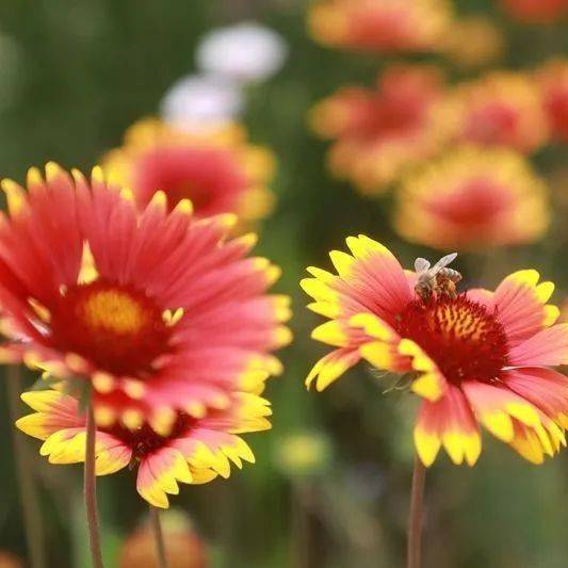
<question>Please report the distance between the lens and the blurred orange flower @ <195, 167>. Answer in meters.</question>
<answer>0.612 m</answer>
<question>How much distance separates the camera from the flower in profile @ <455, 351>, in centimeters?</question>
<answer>34.9 cm</answer>
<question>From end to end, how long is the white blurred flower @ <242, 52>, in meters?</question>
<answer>0.041 m</answer>
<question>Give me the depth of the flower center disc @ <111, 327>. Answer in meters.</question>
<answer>0.325 m</answer>
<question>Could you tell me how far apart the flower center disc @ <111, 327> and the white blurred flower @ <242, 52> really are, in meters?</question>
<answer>0.469 m</answer>
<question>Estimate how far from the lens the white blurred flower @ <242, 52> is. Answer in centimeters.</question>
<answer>78.0 cm</answer>
